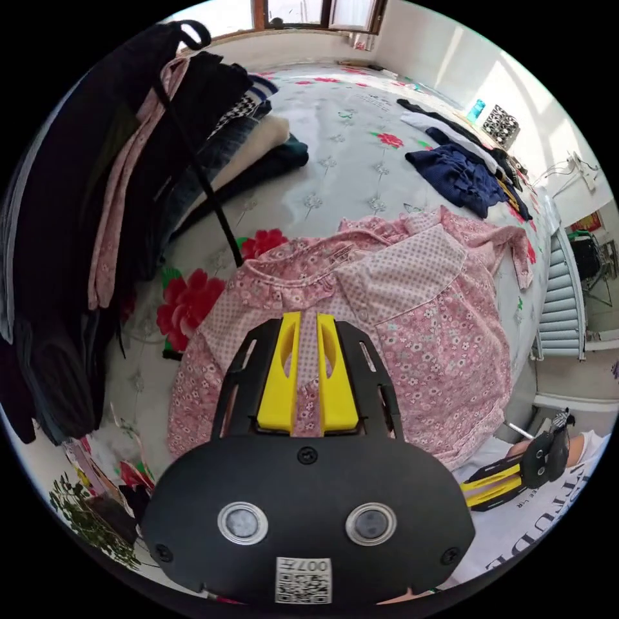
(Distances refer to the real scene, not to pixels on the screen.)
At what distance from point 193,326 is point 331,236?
285 mm

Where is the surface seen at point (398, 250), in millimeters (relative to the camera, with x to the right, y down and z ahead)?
(144, -108, 272)

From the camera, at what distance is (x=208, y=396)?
0.254 m

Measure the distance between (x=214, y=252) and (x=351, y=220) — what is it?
0.262 metres

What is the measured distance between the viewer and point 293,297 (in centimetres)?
25.4

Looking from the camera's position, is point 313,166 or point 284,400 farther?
point 313,166

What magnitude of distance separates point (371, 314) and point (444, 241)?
0.223m

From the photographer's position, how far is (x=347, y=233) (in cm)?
28.6

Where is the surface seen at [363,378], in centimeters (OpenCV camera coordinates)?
(2.3, 2.9, 7.8)

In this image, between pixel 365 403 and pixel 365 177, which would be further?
pixel 365 177

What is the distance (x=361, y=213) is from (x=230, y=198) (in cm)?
27.5

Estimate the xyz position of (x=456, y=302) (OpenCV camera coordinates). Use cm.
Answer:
(27.1, -2.3, 27.7)

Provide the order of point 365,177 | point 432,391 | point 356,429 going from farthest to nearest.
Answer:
point 365,177 → point 432,391 → point 356,429

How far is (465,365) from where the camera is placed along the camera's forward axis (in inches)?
10.78

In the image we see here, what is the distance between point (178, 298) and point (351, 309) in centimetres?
31.5

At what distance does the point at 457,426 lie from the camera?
0.255 m

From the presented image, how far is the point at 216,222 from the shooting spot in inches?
12.15

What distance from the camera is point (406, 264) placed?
27.5 centimetres

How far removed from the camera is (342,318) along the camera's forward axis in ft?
0.911

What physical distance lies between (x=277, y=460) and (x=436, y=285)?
0.343 metres

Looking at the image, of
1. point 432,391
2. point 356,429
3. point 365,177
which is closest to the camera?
point 356,429

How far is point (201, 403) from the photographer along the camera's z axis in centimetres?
25.8
